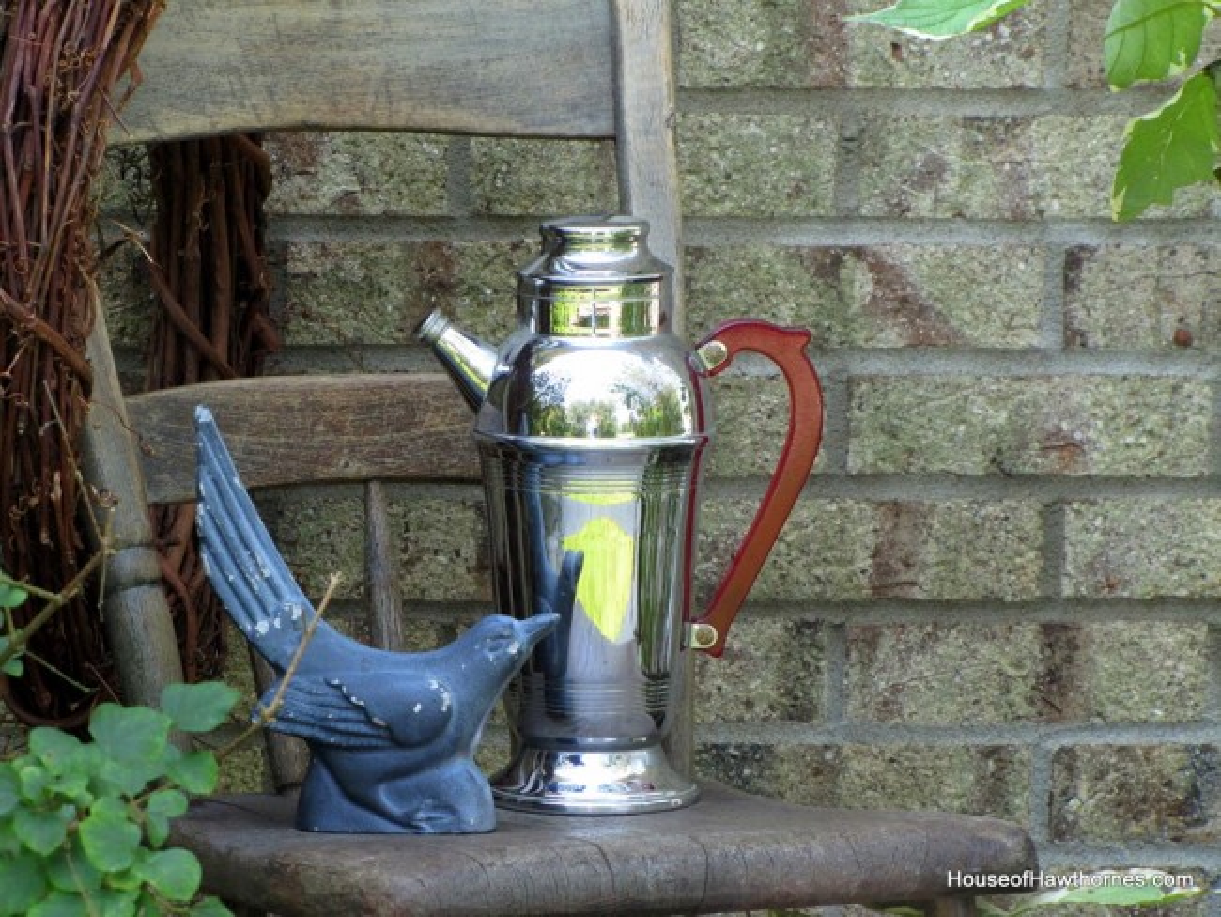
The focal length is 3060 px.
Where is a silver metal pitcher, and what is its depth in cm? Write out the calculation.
Position in the image: (609, 510)
Endpoints: (603, 808), (615, 217)
Size in the image = sqrt((615 - 603)^2 + (808 - 217)^2) = 591 px
Actual size ≈ 30.3 cm
Depth = focal length * actual size / size in the image = 3060 * 30.3 / 591 = 156.9 cm
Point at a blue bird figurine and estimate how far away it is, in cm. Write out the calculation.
Position in the image: (361, 688)
Endpoints: (196, 410), (493, 827)
Size in the image = sqrt((493 - 196)^2 + (827 - 410)^2) = 512 px
Actual size ≈ 24.7 cm
Depth = focal length * actual size / size in the image = 3060 * 24.7 / 512 = 147.6 cm
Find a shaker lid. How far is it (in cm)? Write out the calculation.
Position in the image: (596, 280)
Endpoints: (517, 275), (669, 282)
Size in the image = sqrt((669 - 517)^2 + (282 - 275)^2) = 152 px
Actual size ≈ 7.8 cm
Depth = focal length * actual size / size in the image = 3060 * 7.8 / 152 = 157.0 cm
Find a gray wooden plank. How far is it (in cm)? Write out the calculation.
Position in the image: (309, 429)
Endpoints: (136, 433), (470, 425)
Size in the image = sqrt((470 - 136)^2 + (433 - 425)^2) = 334 px
Actual size ≈ 18.5 cm
Depth = focal length * actual size / size in the image = 3060 * 18.5 / 334 = 169.5 cm
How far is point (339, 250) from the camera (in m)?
1.877
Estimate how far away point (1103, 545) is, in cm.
191.9
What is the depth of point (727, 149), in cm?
188.5
